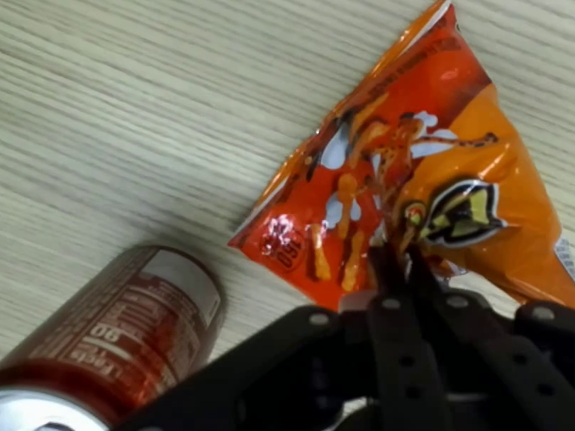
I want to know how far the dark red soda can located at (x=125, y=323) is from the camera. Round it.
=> Looks like 6 inches.
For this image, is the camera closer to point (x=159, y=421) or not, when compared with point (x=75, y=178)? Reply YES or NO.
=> YES
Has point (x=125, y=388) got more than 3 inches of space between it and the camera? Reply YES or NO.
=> YES
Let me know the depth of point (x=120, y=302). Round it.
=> 7 inches, roughly.
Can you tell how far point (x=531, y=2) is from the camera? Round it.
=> 7 inches, roughly.
